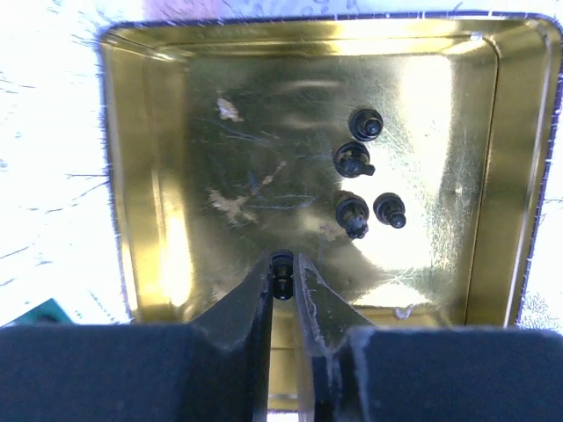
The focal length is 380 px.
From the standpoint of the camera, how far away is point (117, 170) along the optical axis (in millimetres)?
154

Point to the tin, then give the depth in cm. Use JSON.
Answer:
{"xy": [174, 176], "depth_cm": 20.0}

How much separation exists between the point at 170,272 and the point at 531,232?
17.4cm

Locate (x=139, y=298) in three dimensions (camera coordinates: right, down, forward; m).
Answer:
(-0.066, 0.041, 0.176)

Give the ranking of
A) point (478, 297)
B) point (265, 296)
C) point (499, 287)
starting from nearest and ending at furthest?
point (265, 296)
point (499, 287)
point (478, 297)

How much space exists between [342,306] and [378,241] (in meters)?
0.119

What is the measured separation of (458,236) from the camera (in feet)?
0.654

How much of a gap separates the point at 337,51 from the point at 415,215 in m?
0.091

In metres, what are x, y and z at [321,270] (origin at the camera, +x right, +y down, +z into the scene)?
(0.022, 0.033, 0.210)

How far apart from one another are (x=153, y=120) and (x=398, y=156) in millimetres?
125

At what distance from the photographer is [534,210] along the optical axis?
0.146 m

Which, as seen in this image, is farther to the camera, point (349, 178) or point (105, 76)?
point (349, 178)

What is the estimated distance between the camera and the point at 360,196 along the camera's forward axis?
197 millimetres

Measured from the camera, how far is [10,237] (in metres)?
0.222

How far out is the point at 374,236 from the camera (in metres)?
0.203

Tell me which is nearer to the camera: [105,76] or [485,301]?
[105,76]

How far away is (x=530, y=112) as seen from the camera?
14.9 centimetres

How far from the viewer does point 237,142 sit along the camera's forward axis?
0.193m
